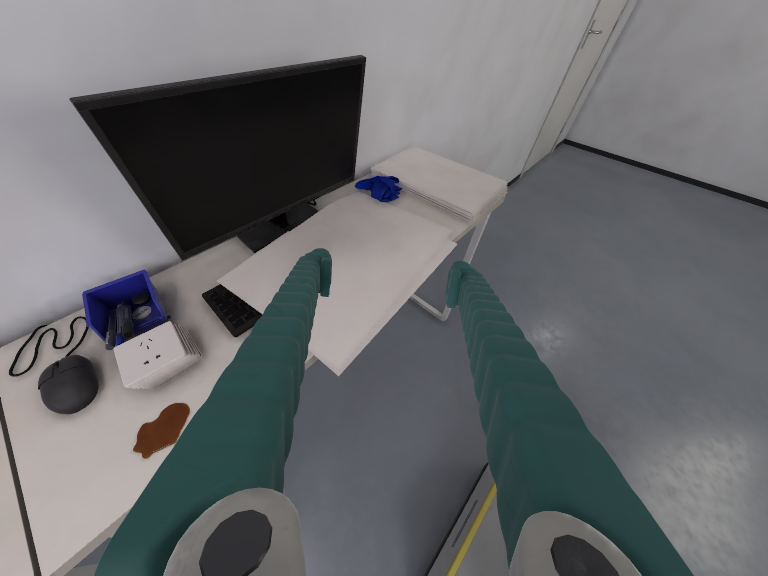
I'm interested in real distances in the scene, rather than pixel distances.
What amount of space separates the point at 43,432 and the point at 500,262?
1.941 meters

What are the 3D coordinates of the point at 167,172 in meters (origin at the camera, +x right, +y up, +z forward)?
(-0.360, 0.192, 0.448)

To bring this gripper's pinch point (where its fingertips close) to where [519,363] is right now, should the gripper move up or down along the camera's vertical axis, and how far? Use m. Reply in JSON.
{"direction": "down", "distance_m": 0.043}

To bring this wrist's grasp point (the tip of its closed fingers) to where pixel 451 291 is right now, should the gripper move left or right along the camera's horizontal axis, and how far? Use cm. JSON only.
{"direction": "right", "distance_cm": 6.1}

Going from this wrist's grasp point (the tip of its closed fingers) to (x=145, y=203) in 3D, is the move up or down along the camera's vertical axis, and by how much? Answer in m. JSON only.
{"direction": "up", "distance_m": 0.129}

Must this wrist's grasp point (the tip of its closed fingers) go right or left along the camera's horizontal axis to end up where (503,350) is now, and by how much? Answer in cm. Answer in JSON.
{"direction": "right", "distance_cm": 4.6}

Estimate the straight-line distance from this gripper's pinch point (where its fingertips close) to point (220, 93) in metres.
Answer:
0.420

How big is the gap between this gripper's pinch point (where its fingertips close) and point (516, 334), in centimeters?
18.1

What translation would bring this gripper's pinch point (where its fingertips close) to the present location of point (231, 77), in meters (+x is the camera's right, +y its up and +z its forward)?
(-0.248, 0.321, 0.125)

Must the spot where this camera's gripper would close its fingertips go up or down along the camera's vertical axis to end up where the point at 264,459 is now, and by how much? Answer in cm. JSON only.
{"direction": "down", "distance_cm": 5.2}

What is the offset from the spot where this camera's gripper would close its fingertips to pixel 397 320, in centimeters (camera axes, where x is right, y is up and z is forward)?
(6.7, -18.9, 115.7)

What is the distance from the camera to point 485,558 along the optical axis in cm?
67.8

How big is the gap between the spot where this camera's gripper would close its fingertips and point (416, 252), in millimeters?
406

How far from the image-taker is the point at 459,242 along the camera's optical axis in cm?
191.4

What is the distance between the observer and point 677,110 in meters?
2.499

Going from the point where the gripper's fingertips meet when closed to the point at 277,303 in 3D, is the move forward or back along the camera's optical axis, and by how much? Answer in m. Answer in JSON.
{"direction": "back", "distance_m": 0.155}

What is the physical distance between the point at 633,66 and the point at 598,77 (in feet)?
0.866

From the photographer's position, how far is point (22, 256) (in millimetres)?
453

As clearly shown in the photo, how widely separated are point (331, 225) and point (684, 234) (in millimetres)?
2887

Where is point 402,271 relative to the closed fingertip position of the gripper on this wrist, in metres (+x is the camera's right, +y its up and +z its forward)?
(0.038, 0.027, 0.347)
